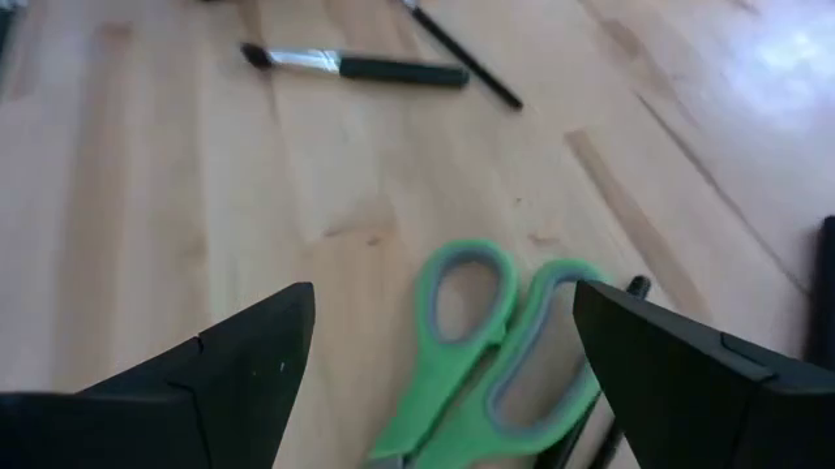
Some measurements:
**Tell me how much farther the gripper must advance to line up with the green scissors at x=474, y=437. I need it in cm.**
0.7cm.

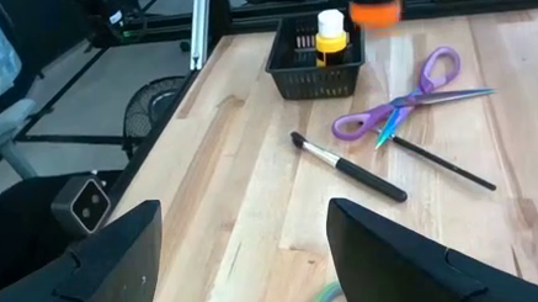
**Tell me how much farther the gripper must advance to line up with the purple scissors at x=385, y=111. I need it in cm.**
32.5cm.

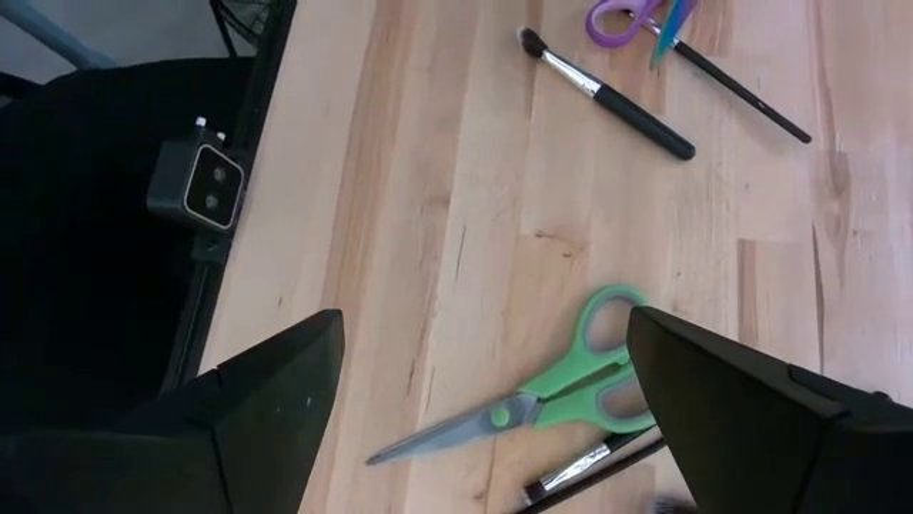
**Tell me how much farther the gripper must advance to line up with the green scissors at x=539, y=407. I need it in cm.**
11.3cm.

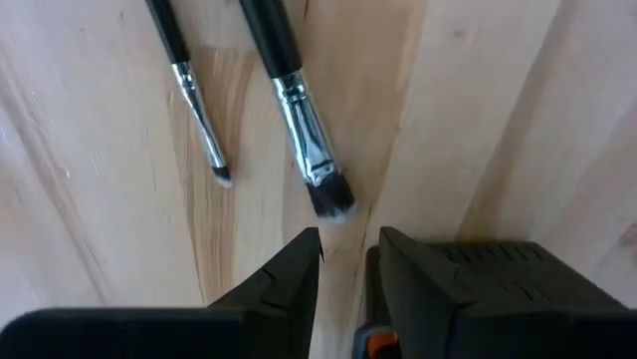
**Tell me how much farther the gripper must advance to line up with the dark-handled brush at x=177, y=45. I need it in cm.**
1.6cm.

